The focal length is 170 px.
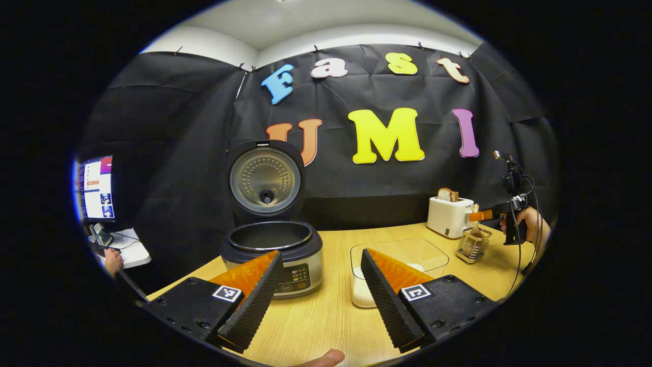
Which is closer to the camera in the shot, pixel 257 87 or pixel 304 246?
pixel 304 246

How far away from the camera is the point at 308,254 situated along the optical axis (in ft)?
0.79

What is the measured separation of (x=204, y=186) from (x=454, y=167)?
1234 mm

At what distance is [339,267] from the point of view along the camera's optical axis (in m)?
0.38

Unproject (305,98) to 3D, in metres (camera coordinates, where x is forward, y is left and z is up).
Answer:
(0.746, 0.106, 0.531)

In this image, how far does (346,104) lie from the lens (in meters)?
0.67

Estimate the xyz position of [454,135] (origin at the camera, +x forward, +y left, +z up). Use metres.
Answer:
(0.517, -0.578, 0.254)

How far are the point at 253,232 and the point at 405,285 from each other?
0.36m

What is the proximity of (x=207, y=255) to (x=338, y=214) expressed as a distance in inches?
30.98

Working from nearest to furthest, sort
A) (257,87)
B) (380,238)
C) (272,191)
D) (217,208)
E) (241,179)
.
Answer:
(241,179), (272,191), (380,238), (217,208), (257,87)

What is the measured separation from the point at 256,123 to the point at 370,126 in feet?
2.06

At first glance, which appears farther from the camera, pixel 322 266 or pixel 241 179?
pixel 241 179

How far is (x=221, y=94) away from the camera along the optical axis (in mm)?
720

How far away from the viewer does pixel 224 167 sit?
2.597 feet

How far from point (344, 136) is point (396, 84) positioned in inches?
16.45

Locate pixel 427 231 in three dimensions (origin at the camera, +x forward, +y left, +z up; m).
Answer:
(0.551, -0.428, -0.216)

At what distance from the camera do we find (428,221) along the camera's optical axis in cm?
57.4

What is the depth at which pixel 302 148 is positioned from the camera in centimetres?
74.5

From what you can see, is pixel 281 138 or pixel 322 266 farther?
pixel 281 138

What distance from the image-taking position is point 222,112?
0.76 metres

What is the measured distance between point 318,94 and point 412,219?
85.3 centimetres

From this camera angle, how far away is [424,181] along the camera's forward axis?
23.42 inches

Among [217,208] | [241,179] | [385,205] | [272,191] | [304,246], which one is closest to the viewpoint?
[304,246]
